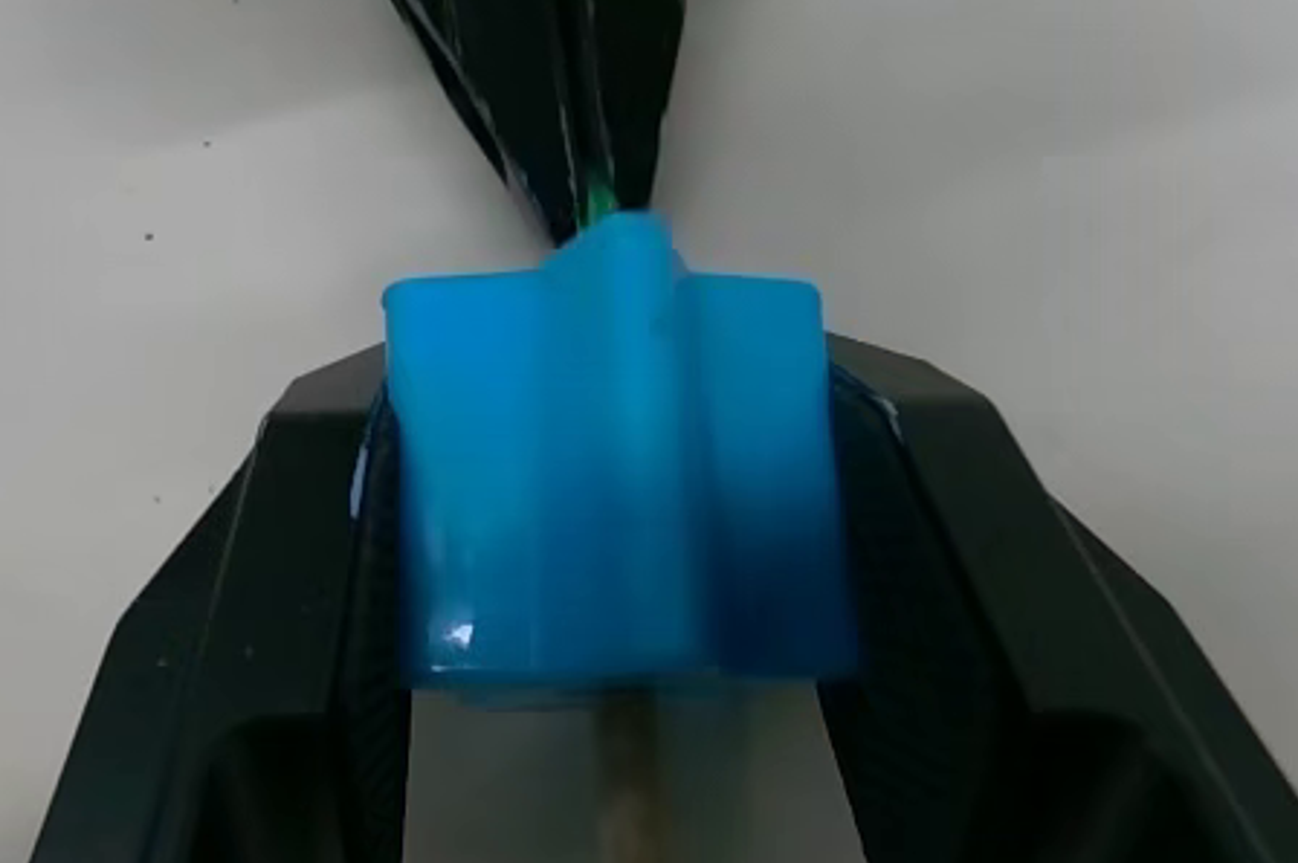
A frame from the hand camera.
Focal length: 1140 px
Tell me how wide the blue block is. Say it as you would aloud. three centimetres
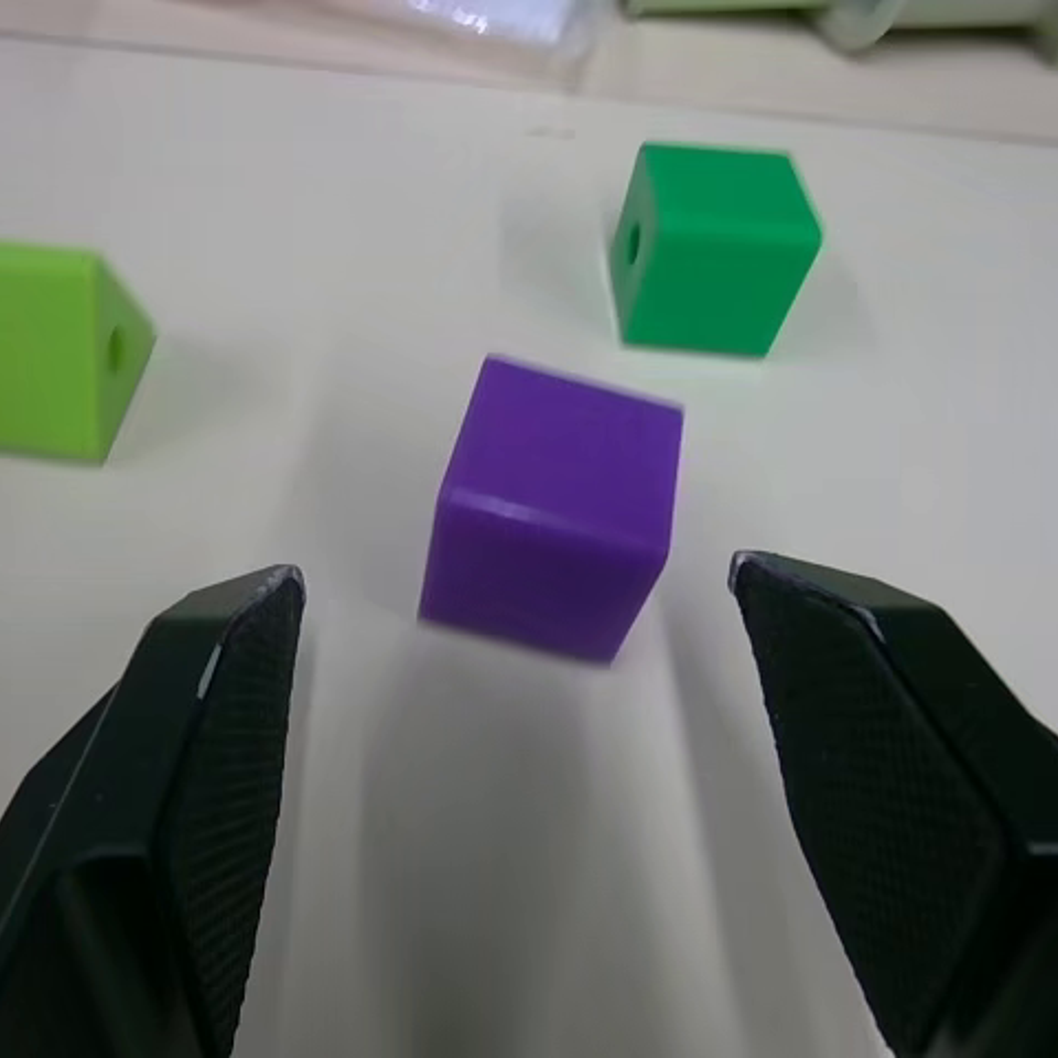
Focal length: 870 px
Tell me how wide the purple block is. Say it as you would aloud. three centimetres
